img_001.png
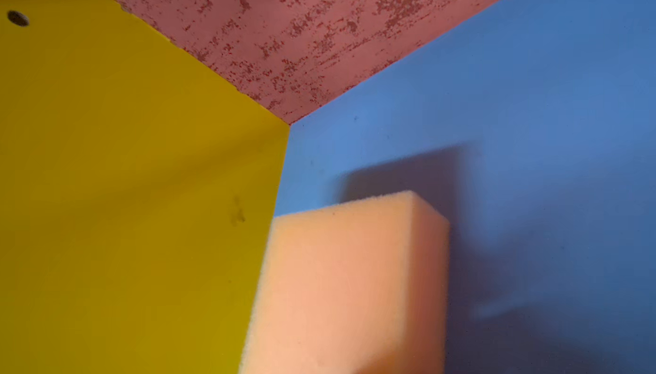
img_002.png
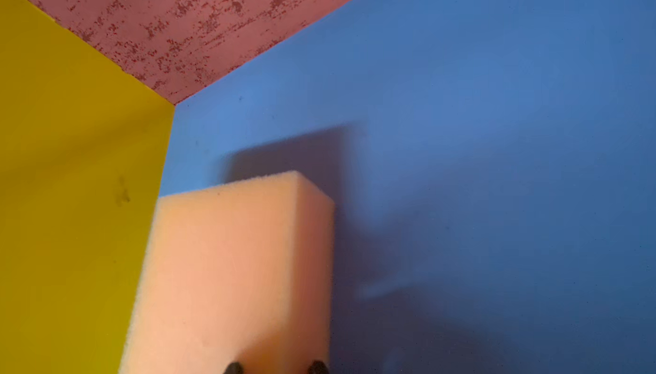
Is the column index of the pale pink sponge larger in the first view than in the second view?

Yes.

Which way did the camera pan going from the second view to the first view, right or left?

Left.

